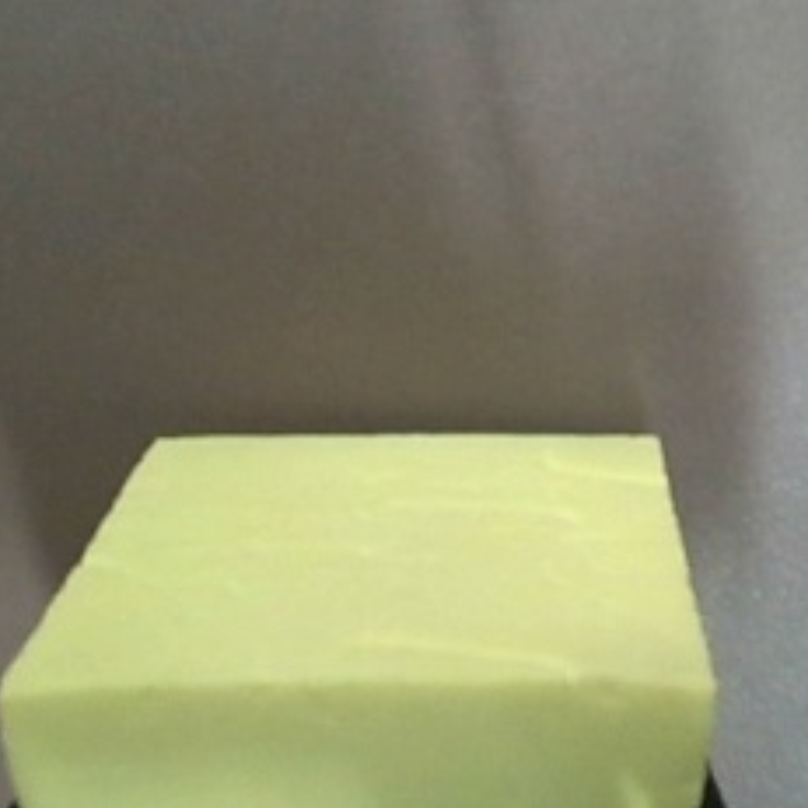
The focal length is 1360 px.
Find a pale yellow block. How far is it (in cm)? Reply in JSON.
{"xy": [358, 704], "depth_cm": 11.4}
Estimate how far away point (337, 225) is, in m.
0.173
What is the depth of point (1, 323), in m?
0.178
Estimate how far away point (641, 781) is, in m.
0.115
